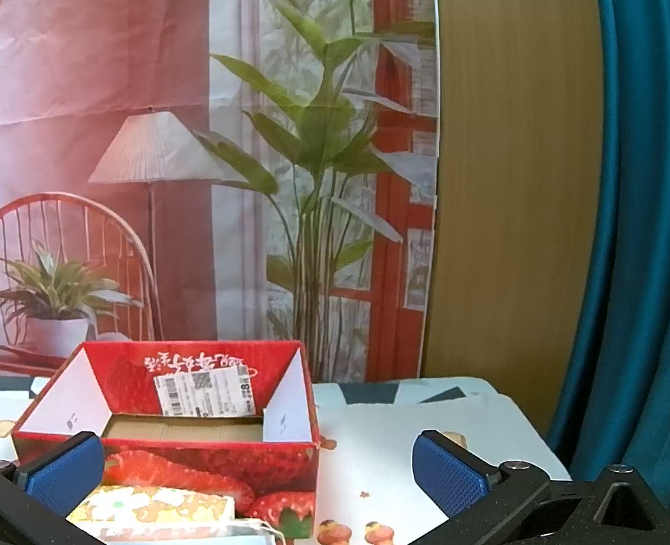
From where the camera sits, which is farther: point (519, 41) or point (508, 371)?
point (508, 371)

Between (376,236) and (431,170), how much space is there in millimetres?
159

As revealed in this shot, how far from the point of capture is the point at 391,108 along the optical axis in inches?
31.59

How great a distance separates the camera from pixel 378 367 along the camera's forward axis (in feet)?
3.029

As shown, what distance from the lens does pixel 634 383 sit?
0.469 metres

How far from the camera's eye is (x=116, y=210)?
0.801m

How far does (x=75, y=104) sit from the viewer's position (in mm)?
736

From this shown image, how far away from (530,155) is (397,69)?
0.285 metres

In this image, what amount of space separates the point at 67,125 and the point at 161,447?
647 mm

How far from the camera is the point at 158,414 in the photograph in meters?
0.627

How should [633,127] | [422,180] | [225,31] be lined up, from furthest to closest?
[422,180]
[225,31]
[633,127]

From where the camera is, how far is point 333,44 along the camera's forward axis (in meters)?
0.763

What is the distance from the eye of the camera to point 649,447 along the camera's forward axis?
391mm

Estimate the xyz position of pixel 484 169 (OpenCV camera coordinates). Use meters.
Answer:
(0.274, -0.188, 0.823)

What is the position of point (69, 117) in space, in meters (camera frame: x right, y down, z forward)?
(-0.468, -0.296, 0.741)

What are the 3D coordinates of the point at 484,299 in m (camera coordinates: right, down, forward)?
(0.288, 0.046, 0.883)

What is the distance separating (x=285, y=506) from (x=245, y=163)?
0.575m

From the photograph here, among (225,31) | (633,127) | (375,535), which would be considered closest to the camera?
(375,535)

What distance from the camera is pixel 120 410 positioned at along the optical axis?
620 millimetres

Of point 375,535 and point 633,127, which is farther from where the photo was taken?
point 633,127

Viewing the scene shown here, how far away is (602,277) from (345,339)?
19.13 inches

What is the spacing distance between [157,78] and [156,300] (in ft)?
1.361
